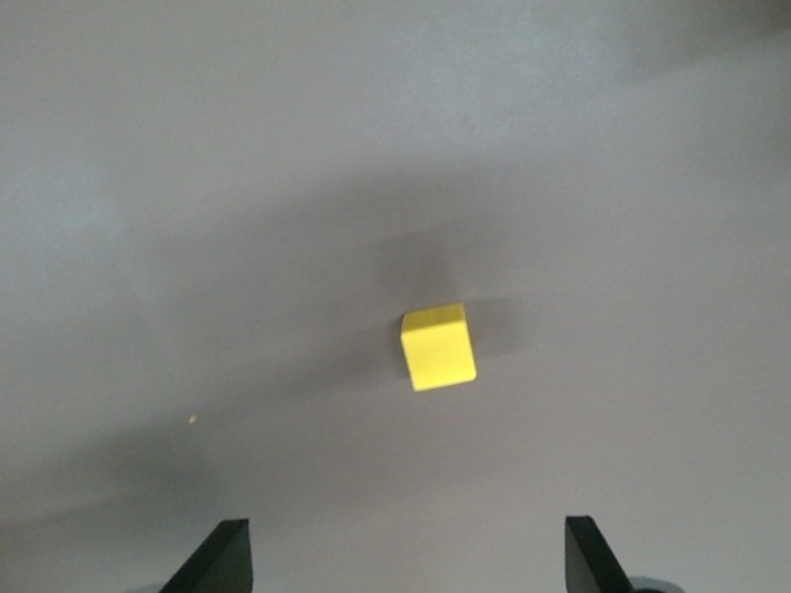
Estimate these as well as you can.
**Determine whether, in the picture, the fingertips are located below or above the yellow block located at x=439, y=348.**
In the picture, the fingertips are below the yellow block located at x=439, y=348.

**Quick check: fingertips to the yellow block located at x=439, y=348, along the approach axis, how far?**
Something like 24.6 cm.

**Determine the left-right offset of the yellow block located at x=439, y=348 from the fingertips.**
It's 1.0 cm to the right.

